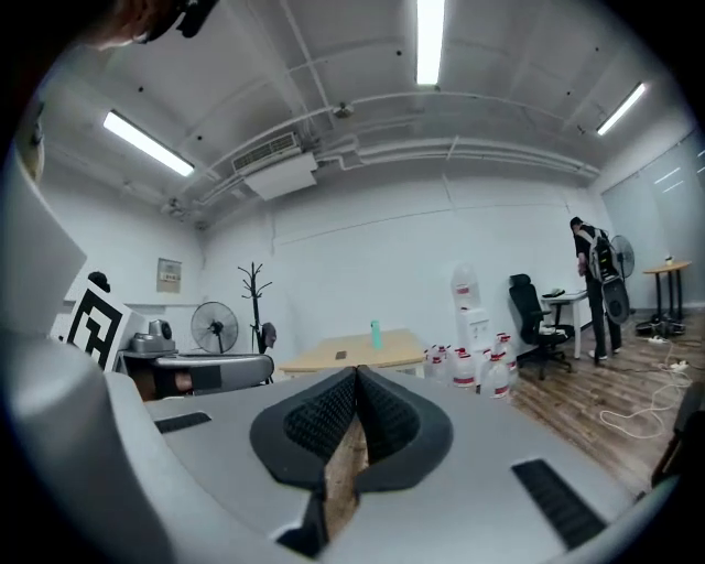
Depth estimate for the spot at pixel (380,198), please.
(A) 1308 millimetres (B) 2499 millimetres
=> B
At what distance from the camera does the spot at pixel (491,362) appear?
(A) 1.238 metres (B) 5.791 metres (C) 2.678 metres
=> A
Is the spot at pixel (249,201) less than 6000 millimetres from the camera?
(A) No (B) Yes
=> B
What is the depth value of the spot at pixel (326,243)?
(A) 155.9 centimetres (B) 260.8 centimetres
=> B
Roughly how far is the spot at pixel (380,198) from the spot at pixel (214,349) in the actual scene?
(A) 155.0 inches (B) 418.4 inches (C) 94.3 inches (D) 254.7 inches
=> A
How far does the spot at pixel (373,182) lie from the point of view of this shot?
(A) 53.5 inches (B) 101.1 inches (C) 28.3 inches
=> B
